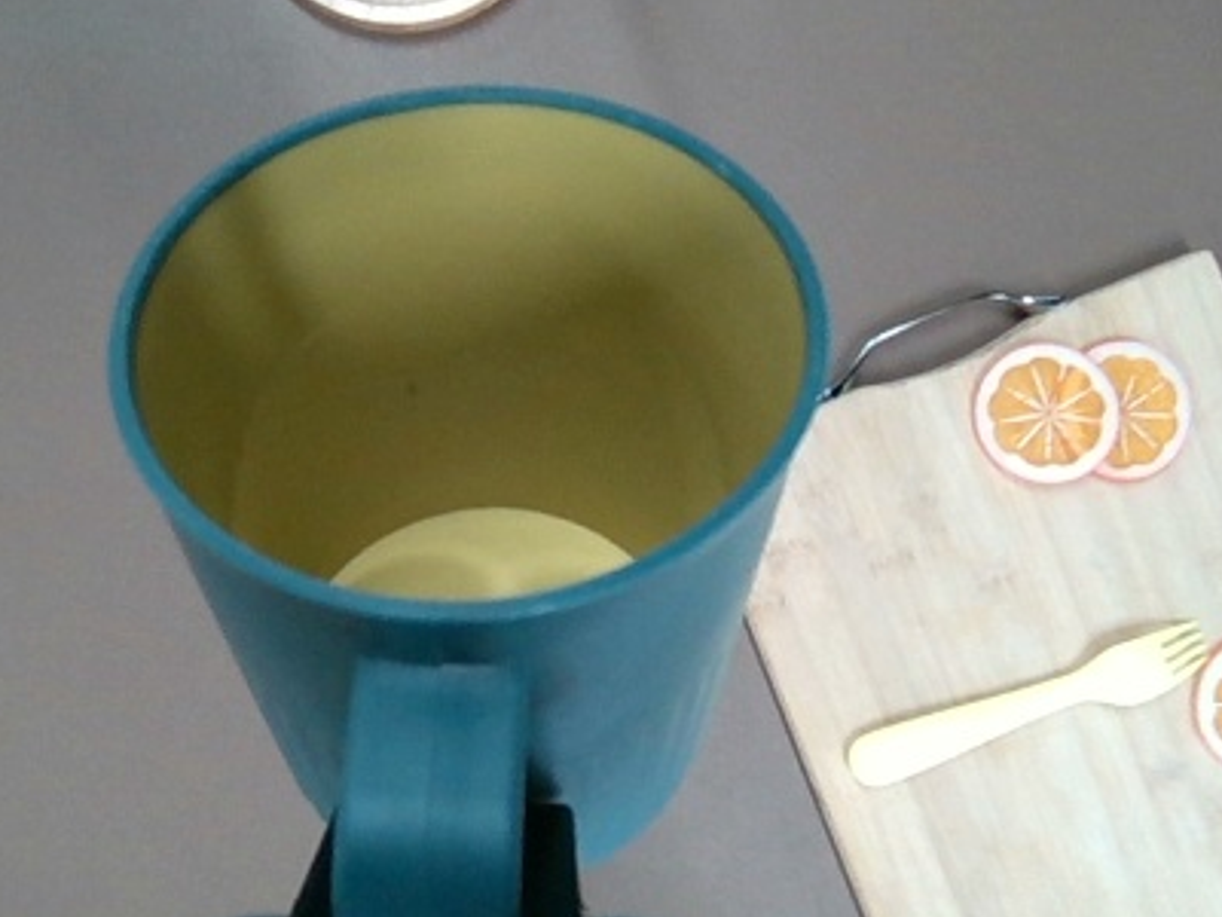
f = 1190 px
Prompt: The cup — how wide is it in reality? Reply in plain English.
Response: I'd say 75 mm.

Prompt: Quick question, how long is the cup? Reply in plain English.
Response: Estimated 111 mm.

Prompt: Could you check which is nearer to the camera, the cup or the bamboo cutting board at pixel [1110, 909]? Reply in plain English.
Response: Should be the cup.

